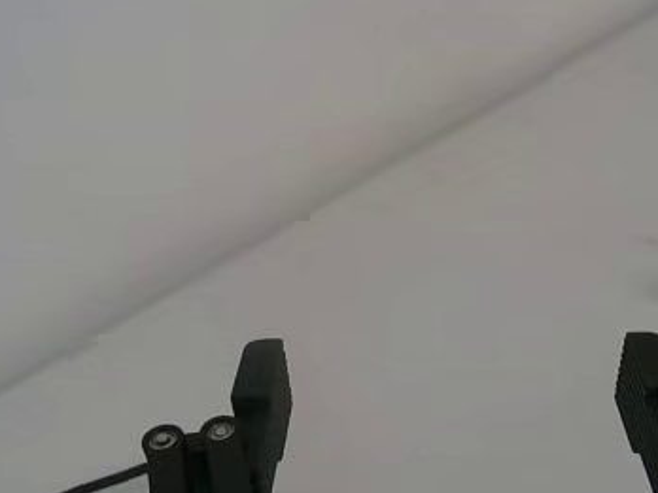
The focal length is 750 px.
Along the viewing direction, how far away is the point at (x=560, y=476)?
10.9 inches
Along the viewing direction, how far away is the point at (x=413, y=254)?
16.3 inches
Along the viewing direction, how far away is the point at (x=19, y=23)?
15.1 inches
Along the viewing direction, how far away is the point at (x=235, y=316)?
17.0 inches
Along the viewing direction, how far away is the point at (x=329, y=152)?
19.5 inches
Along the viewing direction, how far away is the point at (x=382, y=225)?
17.5 inches
